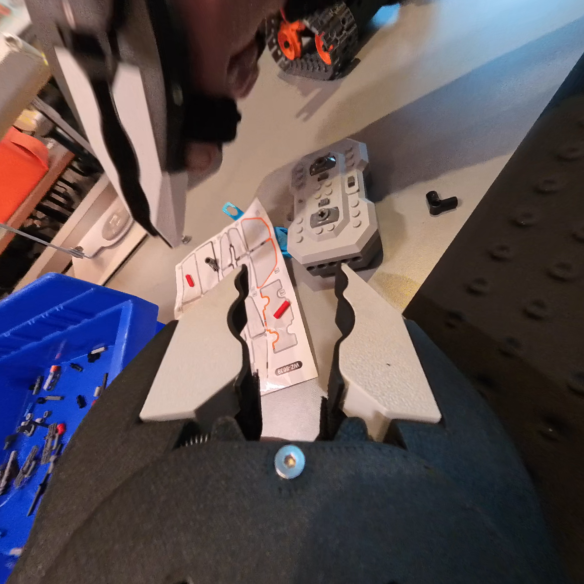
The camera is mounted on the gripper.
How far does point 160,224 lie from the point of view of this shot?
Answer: It's about 16.2 cm away.
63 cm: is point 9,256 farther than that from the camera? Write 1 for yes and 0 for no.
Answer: 1
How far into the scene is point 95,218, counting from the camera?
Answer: I'd estimate 46.1 cm.
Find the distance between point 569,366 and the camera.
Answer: Depth: 10.1 cm.
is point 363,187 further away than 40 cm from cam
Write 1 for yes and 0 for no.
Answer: 0
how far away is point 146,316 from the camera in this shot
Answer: Approximately 21.5 cm.
